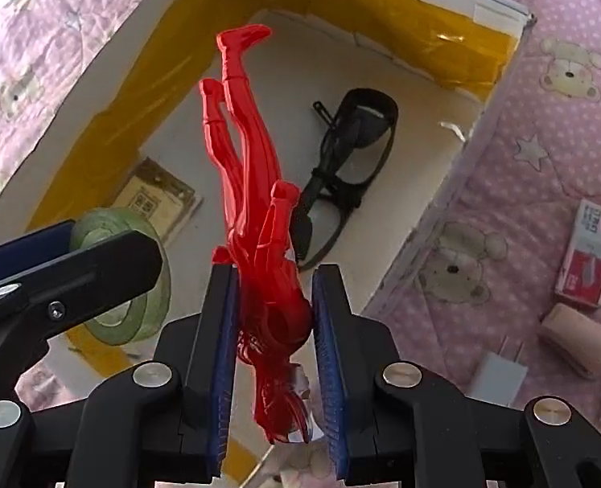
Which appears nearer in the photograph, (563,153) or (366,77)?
(563,153)

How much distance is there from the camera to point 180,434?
0.08 metres

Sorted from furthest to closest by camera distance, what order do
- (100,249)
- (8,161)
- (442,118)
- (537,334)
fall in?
(8,161) > (442,118) > (537,334) > (100,249)

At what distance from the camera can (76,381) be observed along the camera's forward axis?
24.0cm

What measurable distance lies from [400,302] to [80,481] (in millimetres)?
289

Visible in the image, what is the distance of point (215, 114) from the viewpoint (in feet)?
0.45

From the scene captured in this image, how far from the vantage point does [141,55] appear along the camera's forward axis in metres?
0.32

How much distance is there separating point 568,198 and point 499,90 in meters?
0.14

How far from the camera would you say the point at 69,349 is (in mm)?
260

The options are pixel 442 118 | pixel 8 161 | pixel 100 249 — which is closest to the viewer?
pixel 100 249

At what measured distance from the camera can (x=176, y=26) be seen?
1.072ft

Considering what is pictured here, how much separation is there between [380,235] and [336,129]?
0.08 meters

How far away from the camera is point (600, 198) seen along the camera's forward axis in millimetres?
317

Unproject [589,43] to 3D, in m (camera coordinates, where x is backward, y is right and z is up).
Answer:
(-0.344, 0.249, 0.156)

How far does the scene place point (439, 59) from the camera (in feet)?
1.07

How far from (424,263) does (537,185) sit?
4.01 inches

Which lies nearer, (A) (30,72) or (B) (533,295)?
(B) (533,295)

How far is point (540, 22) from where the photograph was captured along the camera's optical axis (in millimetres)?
356

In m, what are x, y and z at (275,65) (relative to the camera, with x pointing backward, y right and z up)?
(-0.387, -0.020, 0.145)

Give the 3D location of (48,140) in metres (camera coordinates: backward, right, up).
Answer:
(-0.288, -0.164, 0.063)

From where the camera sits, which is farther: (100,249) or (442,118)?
(442,118)

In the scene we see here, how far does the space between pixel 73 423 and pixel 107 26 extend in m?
0.47

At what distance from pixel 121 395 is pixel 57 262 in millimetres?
59
